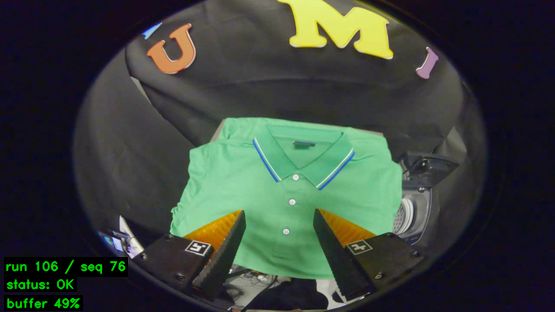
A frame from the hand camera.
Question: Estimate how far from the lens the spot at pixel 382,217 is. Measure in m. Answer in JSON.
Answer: {"result_m": 0.146}

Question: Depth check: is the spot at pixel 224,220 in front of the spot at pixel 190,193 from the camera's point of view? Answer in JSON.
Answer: {"result": true}

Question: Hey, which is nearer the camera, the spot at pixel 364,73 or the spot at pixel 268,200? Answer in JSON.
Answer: {"result": "spot at pixel 268,200"}

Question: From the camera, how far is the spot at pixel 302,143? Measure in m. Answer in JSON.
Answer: {"result_m": 0.220}

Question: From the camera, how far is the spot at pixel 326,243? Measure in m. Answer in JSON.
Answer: {"result_m": 0.094}

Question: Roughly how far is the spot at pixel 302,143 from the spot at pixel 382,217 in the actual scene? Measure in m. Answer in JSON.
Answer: {"result_m": 0.188}

